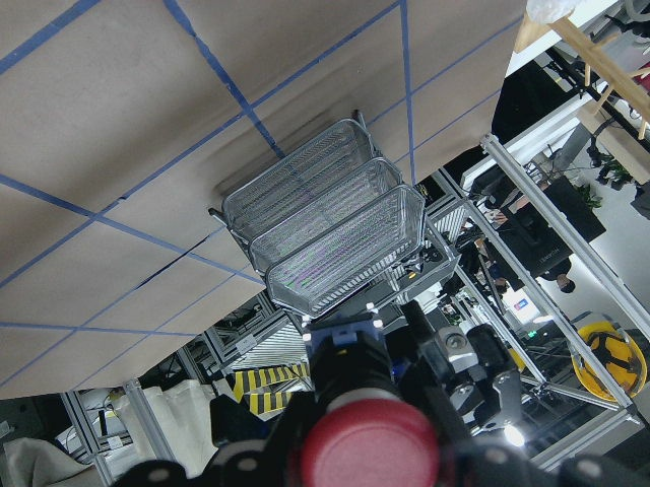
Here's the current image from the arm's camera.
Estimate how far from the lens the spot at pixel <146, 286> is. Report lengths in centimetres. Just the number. 87.0
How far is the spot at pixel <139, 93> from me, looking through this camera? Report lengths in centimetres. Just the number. 47.9
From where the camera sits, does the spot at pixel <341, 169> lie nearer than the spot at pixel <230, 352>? Yes
